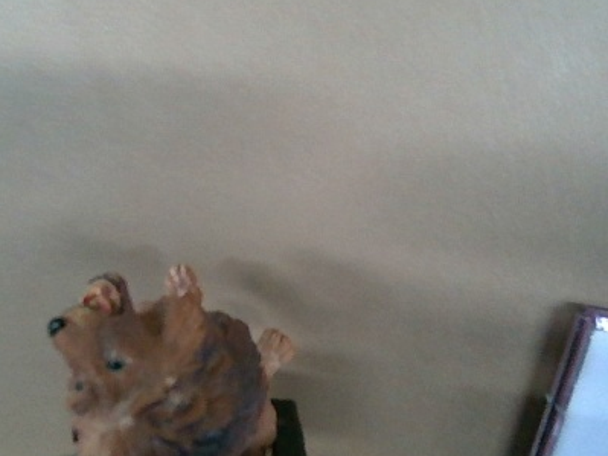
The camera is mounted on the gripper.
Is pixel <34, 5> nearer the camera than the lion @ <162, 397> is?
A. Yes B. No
B
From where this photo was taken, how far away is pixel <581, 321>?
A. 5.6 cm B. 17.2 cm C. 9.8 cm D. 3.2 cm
B
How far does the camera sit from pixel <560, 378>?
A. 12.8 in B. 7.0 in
B
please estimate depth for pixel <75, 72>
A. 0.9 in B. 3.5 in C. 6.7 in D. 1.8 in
C
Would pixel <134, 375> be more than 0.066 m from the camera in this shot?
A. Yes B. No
A
